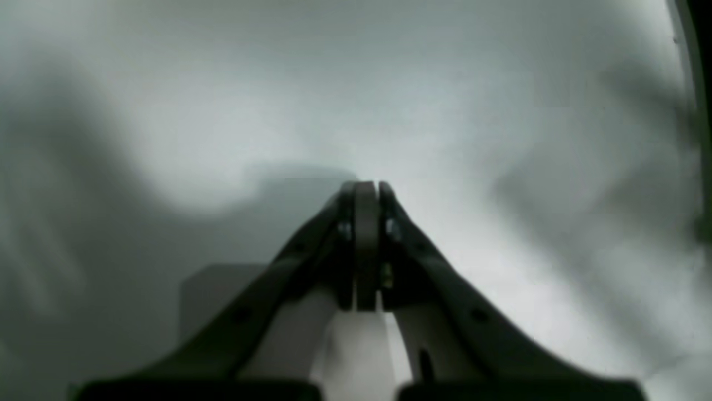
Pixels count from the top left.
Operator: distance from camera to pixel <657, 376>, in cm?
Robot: Roughly 13.5 cm from the viewpoint.
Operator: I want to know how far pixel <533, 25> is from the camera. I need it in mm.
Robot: It's roughly 136 mm from the lens.
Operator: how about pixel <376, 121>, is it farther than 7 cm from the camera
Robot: yes
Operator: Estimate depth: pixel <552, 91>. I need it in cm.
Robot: About 13.6 cm from the camera.
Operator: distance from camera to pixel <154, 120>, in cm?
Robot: 13.2 cm, roughly.
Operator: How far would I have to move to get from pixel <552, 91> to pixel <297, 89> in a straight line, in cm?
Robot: Around 11.5 cm.
